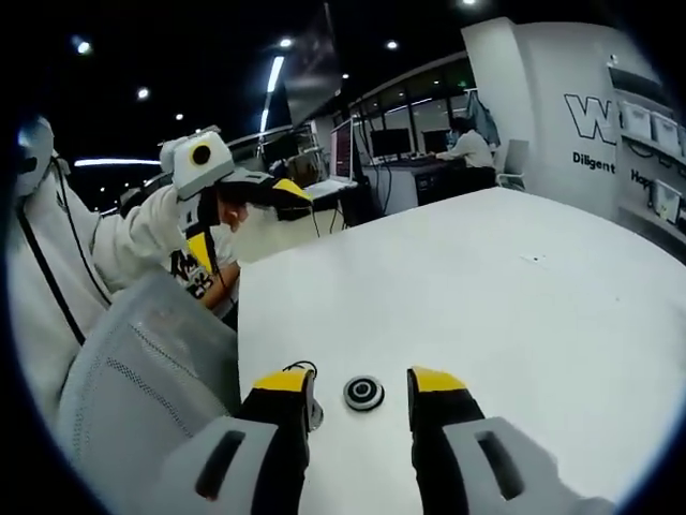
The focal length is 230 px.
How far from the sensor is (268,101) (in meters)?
3.256

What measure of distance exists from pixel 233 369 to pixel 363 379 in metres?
0.226

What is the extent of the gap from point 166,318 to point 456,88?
3.874m

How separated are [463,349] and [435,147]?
11.166 ft

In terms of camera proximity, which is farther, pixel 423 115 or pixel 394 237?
pixel 423 115

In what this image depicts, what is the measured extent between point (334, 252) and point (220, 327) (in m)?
0.332

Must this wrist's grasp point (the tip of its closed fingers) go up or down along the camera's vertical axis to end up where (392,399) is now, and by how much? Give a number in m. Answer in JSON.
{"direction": "down", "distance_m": 0.086}

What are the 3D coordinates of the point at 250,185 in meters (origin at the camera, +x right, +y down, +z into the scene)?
(-0.114, -0.088, 0.224)

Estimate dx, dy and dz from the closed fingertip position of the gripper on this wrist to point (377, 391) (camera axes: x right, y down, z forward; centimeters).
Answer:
(2.2, 7.1, 8.4)

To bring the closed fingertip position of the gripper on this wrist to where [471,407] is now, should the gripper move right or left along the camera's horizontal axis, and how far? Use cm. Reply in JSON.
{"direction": "right", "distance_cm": 3.8}

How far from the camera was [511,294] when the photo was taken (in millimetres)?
309

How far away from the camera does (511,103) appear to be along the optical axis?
55.38 inches

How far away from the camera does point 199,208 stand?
20.7cm

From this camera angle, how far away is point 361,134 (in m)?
4.168

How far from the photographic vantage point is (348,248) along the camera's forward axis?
0.578 meters

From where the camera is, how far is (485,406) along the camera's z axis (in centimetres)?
17.4

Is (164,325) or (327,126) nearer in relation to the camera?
(164,325)

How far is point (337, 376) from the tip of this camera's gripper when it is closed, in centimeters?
15.3

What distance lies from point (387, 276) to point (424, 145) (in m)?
3.398

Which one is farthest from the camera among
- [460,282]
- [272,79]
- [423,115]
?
[423,115]

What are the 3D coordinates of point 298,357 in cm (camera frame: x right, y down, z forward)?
(-7.5, 13.1, 29.1)

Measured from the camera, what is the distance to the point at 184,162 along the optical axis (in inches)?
7.08

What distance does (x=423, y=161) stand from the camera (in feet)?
6.857

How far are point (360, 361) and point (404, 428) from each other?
109 millimetres

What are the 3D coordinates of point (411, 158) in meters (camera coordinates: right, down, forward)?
(0.709, -1.282, 2.487)

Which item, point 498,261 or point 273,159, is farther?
point 273,159

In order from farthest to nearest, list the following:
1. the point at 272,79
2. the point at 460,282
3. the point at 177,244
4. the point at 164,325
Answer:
the point at 272,79 > the point at 460,282 > the point at 177,244 > the point at 164,325
